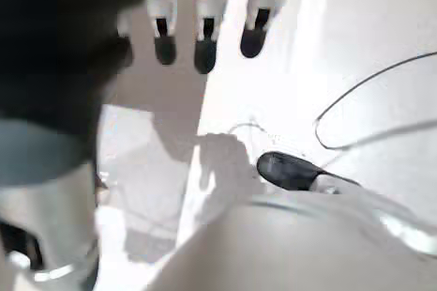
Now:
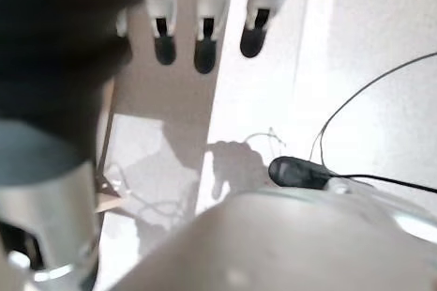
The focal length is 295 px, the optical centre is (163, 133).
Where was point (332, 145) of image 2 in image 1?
[321, 142]
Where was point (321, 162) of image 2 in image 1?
[307, 158]
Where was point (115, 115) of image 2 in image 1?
[104, 106]
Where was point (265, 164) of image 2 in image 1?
[252, 157]
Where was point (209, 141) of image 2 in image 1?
[198, 134]
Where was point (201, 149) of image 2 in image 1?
[190, 143]
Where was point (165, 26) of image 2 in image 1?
on the gripper
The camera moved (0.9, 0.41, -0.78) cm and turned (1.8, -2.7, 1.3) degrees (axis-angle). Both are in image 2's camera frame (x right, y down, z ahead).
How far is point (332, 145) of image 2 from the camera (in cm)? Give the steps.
Same point in image 1: (321, 142)
Lens distortion: small
With the camera's turn undone = (321, 142) rotated by (-1.8, 2.7, -1.3) degrees = (340, 148)
Parallax in x = 340 - 332 = 8 px, too small to triangulate
Depth: about 55.3 cm
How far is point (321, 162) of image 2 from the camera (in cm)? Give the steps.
Same point in image 1: (307, 158)
Lens distortion: small
With the camera's turn undone = (307, 158) rotated by (-1.8, 2.7, -1.3) degrees = (326, 165)
Parallax in x = 326 - 321 = 5 px, too small to triangulate
Depth: about 56.4 cm
